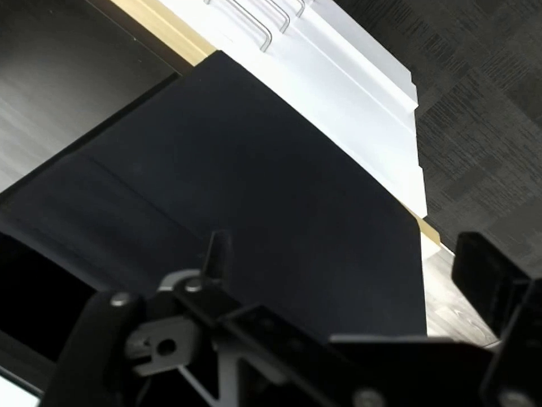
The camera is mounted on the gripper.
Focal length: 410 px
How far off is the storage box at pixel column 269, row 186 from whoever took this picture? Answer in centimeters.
34.6 centimetres
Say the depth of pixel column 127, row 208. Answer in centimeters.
23.9 centimetres
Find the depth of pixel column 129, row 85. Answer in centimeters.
50.8 centimetres
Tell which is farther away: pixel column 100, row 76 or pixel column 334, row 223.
Pixel column 100, row 76
